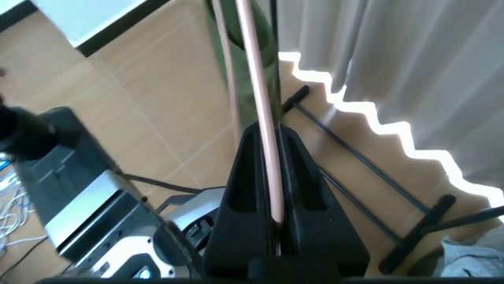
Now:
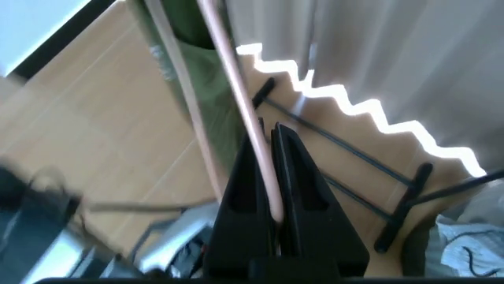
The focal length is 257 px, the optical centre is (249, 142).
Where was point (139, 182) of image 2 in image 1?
[167, 160]
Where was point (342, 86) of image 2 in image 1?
[373, 104]
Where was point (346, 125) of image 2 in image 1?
[372, 143]
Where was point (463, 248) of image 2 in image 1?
[464, 270]
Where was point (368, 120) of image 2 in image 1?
[395, 141]
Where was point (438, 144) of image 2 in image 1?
[464, 178]
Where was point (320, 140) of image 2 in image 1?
[342, 154]
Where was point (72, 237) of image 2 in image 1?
[112, 176]
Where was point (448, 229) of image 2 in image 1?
[452, 249]
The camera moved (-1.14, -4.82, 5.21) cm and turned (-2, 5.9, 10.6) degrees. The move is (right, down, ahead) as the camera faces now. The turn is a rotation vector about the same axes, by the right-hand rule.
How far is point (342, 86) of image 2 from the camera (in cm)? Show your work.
Same point in image 1: (373, 104)
Lens distortion: small
Without the rotation = (373, 104) rotated by (2, -5.9, -10.6) degrees = (333, 77)
Shift in x = 333 - 342 = -9 px, too small to triangulate
Depth by eye ≈ 106.7 cm
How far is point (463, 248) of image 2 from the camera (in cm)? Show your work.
Same point in image 1: (464, 270)
Lens distortion: small
Without the rotation = (464, 270) rotated by (2, -5.9, -10.6) degrees = (437, 214)
Shift in y = 214 - 248 = -34 px
Pixels from centre = 214 - 142 = 72 px
Depth = (focal length * move down - pixels from centre * move ahead) / shift = (257 * (-4.82) - 72 * 5.21) / (-34) = (-1238.74 - 375.12) / (-34) = -1613.86 / (-34) = 47.5 cm
